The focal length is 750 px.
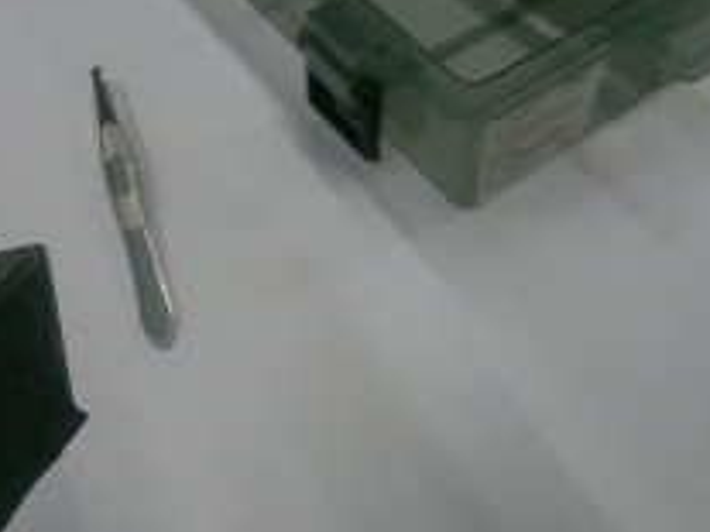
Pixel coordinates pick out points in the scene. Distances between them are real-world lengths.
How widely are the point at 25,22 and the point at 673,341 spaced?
8.12 inches

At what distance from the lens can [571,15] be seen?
0.669 ft

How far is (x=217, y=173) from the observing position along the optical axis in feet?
0.632

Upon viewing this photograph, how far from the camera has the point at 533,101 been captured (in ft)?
0.521

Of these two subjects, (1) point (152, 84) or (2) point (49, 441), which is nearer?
(2) point (49, 441)

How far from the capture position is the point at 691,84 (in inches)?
7.88

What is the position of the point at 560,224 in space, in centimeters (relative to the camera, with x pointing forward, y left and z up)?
(17.7, -4.9, 1.0)

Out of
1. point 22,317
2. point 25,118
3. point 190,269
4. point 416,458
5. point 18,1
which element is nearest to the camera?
point 22,317

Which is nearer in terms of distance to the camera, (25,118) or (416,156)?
(416,156)

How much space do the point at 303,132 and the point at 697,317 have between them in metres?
0.107

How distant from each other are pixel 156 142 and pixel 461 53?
8.7cm

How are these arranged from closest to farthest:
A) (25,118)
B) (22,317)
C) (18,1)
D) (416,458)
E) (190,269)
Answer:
(22,317) < (416,458) < (190,269) < (25,118) < (18,1)

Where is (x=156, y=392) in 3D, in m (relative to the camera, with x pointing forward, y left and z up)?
(0.160, 0.042, -0.027)

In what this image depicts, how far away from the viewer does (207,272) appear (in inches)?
6.93

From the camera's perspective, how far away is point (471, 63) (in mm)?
206

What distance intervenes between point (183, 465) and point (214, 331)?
3.1 centimetres

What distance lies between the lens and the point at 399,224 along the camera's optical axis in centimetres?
18.0

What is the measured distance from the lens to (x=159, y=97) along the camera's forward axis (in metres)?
0.209

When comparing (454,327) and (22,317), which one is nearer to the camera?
(22,317)

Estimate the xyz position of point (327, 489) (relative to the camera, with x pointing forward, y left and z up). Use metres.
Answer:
(0.145, 0.005, -0.044)

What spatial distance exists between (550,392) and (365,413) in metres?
0.039

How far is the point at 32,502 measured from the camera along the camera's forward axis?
148mm

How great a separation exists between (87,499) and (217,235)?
67 millimetres
